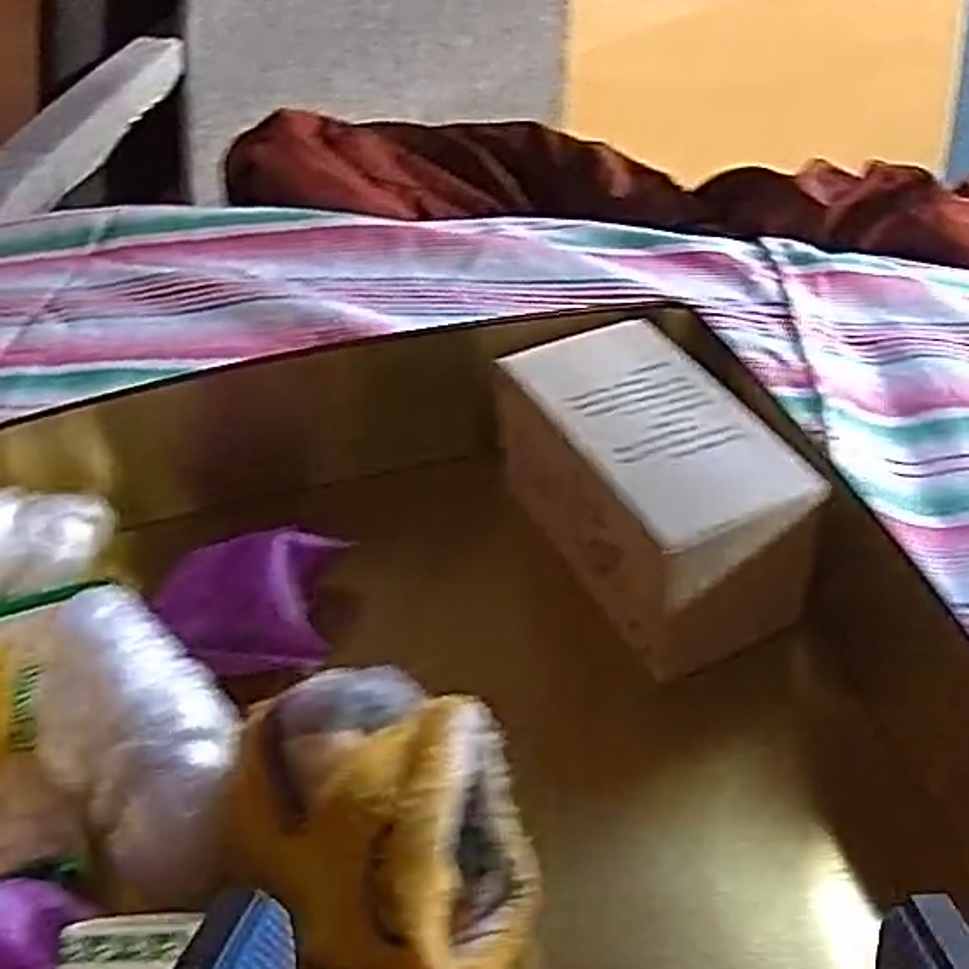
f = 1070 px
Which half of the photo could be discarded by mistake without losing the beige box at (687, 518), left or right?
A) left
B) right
A) left

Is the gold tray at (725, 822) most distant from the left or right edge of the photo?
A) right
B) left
B) left

